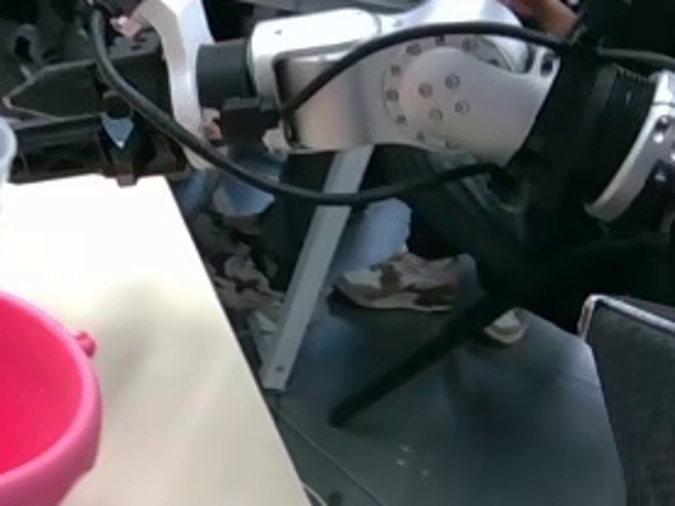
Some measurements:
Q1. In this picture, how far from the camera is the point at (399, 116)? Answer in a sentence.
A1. I'd say 0.437 meters.

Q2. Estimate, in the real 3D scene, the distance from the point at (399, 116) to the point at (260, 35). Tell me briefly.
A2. About 0.073 meters apart.

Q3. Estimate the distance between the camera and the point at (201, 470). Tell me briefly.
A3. About 0.444 meters from the camera.

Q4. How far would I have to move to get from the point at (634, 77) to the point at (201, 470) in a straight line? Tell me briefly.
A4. Straight line: 0.260 meters.

